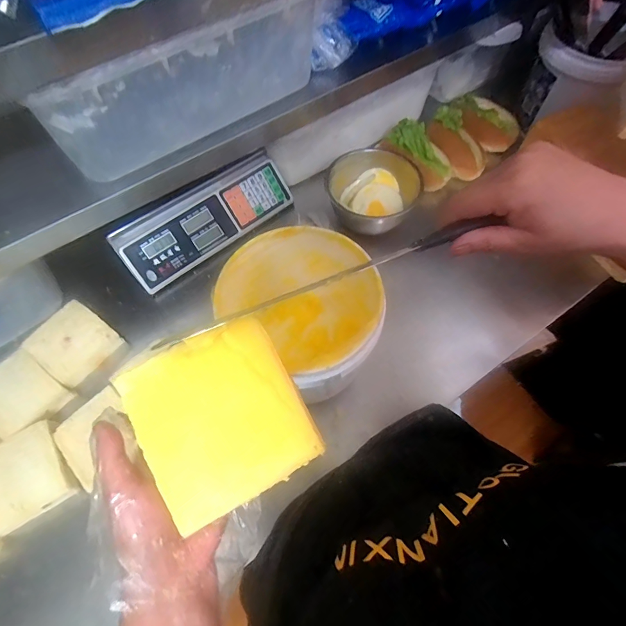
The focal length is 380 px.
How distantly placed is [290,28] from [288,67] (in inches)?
2.11

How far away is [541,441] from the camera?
4.337 ft

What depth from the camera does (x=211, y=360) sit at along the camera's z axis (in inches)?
10.10

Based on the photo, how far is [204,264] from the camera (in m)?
0.720

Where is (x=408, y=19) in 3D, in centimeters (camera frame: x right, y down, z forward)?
(17.6, -54.1, 69.9)

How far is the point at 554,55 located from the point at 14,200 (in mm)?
957

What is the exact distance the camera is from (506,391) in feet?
4.587

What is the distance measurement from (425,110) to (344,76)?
0.888 ft

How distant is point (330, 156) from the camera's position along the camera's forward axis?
30.07 inches

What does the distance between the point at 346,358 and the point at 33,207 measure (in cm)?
58.4

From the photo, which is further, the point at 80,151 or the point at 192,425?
the point at 80,151

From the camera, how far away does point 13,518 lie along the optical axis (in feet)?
1.627

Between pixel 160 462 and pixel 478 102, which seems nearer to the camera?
pixel 160 462

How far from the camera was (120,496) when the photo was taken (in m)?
0.236

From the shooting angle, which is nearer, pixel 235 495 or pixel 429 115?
pixel 235 495

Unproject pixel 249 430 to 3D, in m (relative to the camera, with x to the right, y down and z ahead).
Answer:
(-0.042, 0.078, 0.252)

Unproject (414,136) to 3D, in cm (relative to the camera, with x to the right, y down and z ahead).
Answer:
(20.4, -35.6, 76.7)

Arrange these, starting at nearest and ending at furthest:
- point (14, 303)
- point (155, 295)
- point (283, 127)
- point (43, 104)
point (43, 104), point (14, 303), point (155, 295), point (283, 127)

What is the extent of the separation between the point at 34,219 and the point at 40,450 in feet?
1.227

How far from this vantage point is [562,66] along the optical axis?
68.3cm

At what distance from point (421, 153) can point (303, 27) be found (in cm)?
33.9

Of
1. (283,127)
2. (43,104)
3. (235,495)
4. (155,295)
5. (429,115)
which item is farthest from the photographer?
(429,115)

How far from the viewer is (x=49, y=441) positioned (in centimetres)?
53.6
